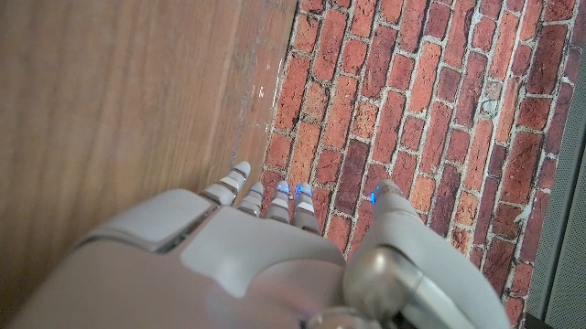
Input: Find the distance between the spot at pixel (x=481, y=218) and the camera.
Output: 57.6 cm
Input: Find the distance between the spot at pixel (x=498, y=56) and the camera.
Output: 56.9 cm
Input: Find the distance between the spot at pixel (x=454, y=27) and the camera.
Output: 55.8 cm
